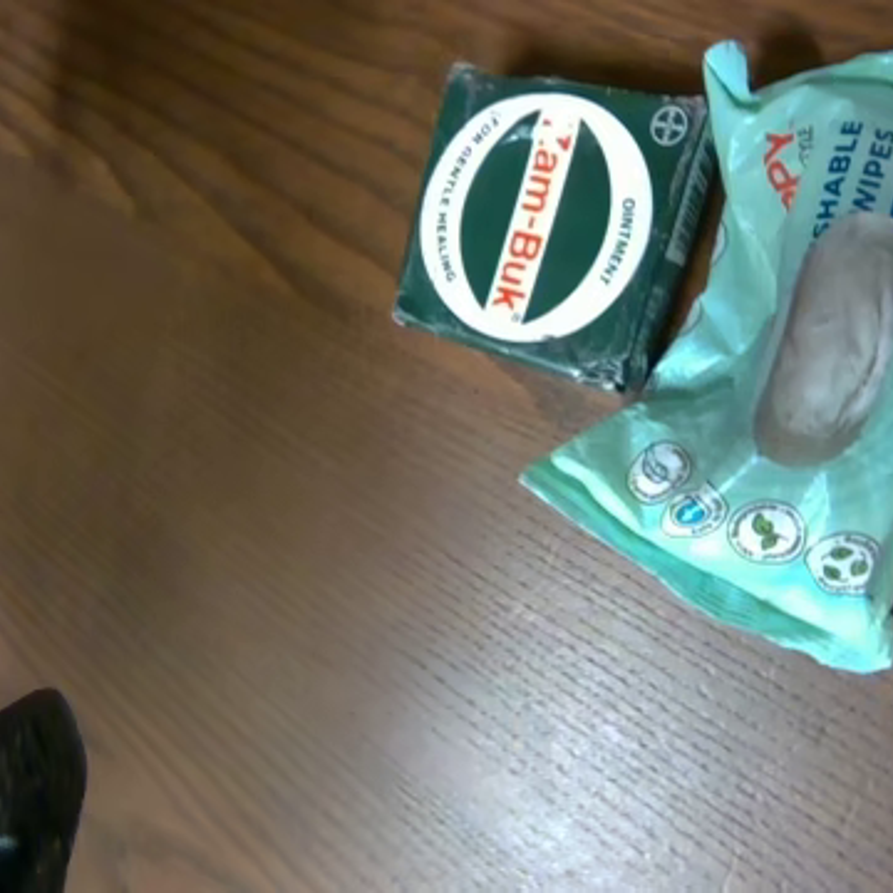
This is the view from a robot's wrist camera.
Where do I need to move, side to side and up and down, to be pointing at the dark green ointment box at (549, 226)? right by 2 centimetres, then up by 4 centimetres
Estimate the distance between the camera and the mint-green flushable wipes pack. 14 centimetres
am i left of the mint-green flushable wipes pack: yes
